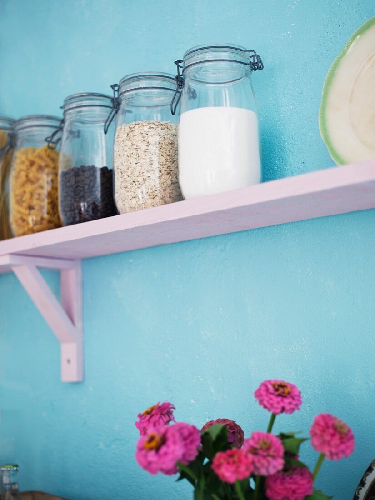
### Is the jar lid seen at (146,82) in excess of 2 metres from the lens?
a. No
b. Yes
a

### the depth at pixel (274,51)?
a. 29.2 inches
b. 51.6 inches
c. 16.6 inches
b

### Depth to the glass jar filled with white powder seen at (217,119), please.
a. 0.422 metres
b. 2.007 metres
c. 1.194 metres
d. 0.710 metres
c

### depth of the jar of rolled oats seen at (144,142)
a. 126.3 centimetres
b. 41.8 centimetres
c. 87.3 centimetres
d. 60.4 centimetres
a

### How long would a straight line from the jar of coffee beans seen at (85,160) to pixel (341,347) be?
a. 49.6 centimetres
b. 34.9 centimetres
a

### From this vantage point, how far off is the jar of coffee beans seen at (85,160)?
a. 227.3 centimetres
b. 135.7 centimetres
b

